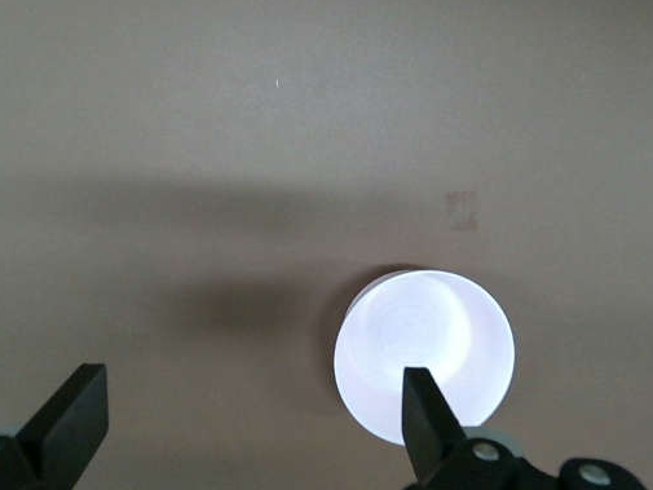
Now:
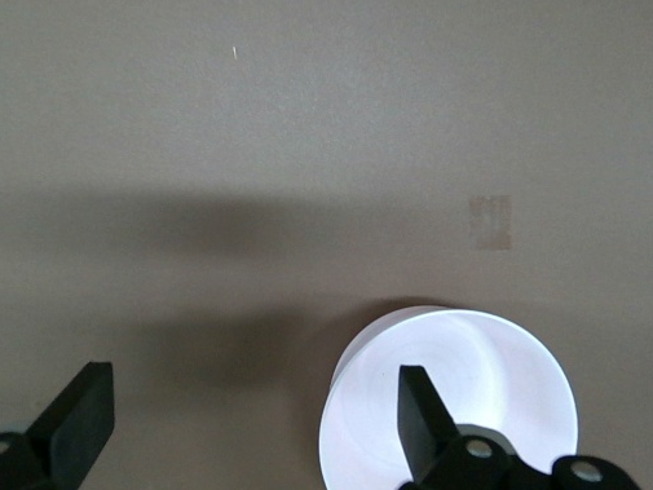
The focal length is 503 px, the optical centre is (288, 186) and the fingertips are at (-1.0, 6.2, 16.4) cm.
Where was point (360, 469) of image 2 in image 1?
[363, 387]
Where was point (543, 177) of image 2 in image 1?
[503, 178]
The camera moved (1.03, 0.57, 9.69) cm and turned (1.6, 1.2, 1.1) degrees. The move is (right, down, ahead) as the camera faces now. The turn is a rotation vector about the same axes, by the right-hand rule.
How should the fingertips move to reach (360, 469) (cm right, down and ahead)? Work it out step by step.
Match in image 1: (363, 387)
Lens distortion: small
Without the rotation = (363, 387) rotated by (-1.6, -1.2, -1.1) degrees = (357, 401)
Shift in y = 401 - 469 = -68 px
Pixels from centre = 401 - 186 = 215 px
Depth = (focal length * move down - pixels from centre * move ahead) / shift = (503 * 0.57 - 215 * 9.69) / (-68) = (286.71 - 2083.35) / (-68) = -1796.64 / (-68) = 26.4 cm
Right of the camera: about 3.8 cm
Down from the camera: about 15.1 cm
From the fingertips = (right, down, depth) - fingertips = (3.8, 15.1, 26.4) - (-1.0, 6.2, 16.4) = (4.8, 8.9, 10.0) cm
Between the fingers? no
